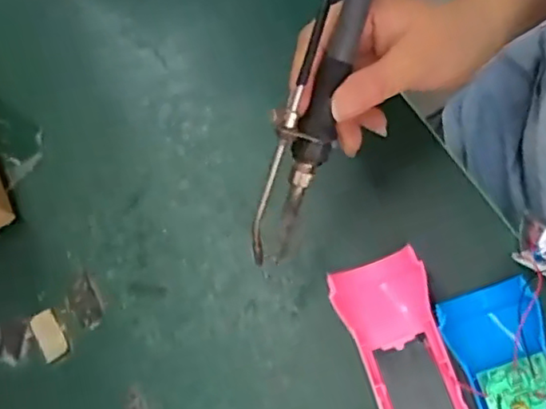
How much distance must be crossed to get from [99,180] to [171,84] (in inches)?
3.16

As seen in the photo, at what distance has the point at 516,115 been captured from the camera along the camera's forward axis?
42.2 centimetres

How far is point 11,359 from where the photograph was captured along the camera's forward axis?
389 mm

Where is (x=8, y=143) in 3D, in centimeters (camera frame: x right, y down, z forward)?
(-17.9, -4.3, 43.6)

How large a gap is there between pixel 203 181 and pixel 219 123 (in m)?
0.04

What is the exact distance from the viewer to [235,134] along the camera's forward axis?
0.41 metres

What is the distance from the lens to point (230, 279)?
1.230ft

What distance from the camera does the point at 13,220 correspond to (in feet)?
1.34

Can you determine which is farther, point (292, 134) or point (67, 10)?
point (67, 10)

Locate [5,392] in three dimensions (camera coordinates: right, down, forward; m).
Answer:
(-0.154, 0.108, 0.385)

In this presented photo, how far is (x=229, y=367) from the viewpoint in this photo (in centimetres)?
36.0

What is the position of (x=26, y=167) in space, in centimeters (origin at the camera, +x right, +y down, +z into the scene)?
(-16.1, -2.6, 42.3)

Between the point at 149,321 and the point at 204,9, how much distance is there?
8.78 inches

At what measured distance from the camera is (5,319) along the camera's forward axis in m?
0.40

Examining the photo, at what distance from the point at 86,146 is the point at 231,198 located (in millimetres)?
109

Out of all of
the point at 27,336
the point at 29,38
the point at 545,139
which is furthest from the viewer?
the point at 29,38

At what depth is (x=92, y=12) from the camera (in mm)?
457

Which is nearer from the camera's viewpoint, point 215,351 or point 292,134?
point 292,134

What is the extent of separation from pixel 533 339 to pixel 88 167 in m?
0.29

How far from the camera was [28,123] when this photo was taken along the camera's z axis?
1.428ft

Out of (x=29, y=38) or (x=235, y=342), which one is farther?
(x=29, y=38)

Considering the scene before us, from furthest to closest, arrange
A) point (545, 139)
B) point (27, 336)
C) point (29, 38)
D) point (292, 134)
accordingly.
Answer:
point (29, 38) → point (27, 336) → point (545, 139) → point (292, 134)

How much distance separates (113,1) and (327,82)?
22.8 centimetres
